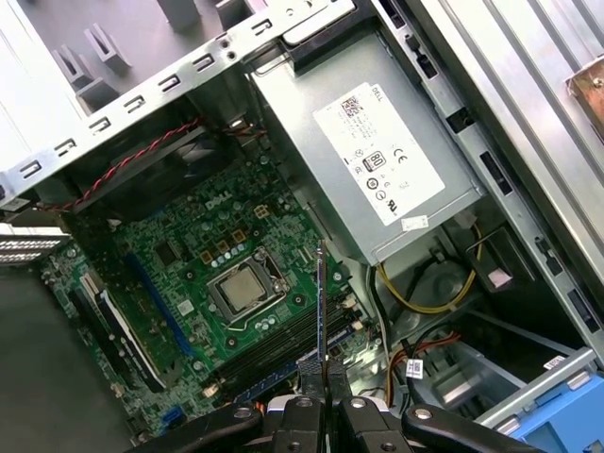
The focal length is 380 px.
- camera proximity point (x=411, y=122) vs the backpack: Backpack not visible
- grey power supply position in the image: (x=377, y=160)
- pixel of the processor socket: (x=243, y=288)
